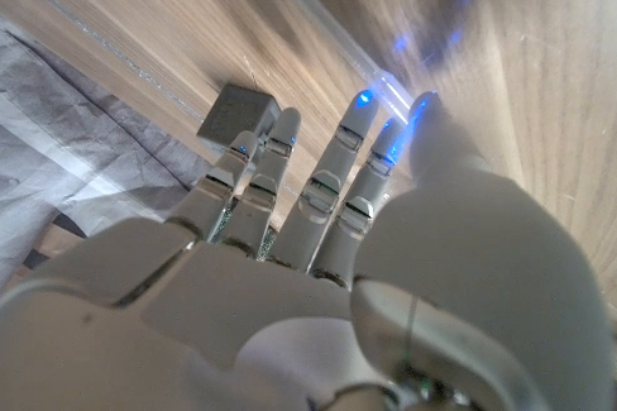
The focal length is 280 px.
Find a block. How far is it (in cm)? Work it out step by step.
Position in the image: (237, 113)
Endpoints: (224, 147), (256, 91)
Apparent size = √((256 − 224)² + (147 − 91)²) = 64 px
Actual size ≈ 5.3 cm
Depth = focal length × actual size / apparent size = 280 × 5.3 / 64 = 23.2 cm
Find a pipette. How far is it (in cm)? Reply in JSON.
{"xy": [348, 39], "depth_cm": 14.6}
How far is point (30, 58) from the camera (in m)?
0.465
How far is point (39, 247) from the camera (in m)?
0.515
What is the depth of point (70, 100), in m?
0.503
